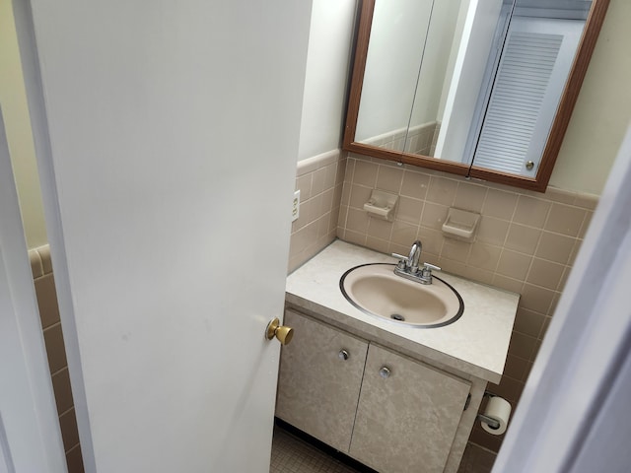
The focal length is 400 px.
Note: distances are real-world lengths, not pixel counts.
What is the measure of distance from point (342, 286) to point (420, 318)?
1.07ft

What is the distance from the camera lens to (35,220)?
65cm

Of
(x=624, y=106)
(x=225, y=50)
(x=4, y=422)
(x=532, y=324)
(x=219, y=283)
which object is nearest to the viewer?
(x=4, y=422)

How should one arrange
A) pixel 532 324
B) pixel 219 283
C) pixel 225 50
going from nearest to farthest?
1. pixel 225 50
2. pixel 219 283
3. pixel 532 324

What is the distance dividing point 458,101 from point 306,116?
57 centimetres

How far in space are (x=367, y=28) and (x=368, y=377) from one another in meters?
1.24

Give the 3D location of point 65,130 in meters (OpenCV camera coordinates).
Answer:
(-0.27, -0.11, 0.43)

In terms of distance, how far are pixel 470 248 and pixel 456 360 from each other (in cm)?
53

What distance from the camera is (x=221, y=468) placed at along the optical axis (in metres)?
1.00

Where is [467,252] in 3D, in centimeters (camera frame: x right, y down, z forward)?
(59, 6, 156)

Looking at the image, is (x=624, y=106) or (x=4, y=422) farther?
(x=624, y=106)

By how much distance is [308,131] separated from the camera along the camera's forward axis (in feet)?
4.49

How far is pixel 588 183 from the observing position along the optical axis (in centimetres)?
132

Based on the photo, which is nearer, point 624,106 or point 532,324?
point 624,106

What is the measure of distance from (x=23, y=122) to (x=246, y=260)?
44 cm

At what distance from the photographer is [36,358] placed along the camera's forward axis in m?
0.51

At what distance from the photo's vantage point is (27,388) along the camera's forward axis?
0.51 m

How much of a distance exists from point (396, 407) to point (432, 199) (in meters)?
0.77

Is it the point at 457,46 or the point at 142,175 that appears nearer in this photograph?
the point at 142,175

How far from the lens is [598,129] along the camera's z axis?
1254 millimetres

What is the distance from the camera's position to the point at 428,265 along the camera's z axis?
5.02ft

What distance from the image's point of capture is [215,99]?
2.03 feet

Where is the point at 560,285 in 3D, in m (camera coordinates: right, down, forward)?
(0.88, 0.17, 1.43)
